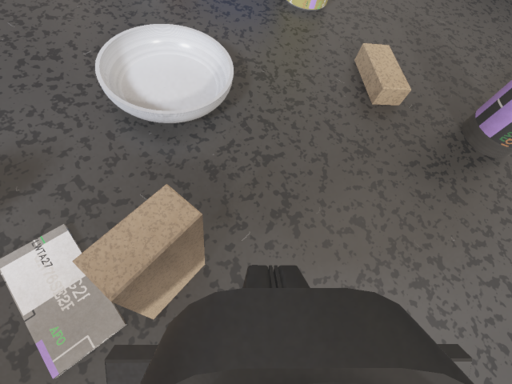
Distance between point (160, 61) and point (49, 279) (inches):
7.1
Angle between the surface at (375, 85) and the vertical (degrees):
0
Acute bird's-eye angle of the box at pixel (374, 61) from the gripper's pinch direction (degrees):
84
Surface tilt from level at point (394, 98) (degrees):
90
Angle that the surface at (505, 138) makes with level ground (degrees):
90
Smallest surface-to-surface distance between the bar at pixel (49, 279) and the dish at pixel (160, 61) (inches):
3.2
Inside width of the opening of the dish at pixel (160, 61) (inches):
3.6
